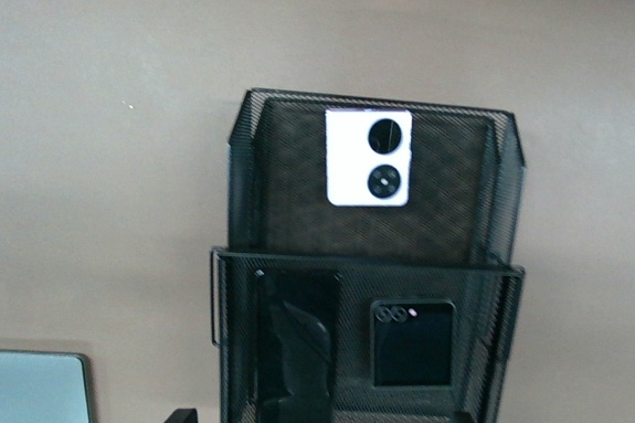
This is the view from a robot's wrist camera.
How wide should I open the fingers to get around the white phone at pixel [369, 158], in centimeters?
7.7
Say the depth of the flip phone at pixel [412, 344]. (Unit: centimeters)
36.8
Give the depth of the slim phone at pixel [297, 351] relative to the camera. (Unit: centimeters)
37.9
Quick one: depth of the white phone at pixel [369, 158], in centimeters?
38.4
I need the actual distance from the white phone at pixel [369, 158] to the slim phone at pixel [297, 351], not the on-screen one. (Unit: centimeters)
18.4
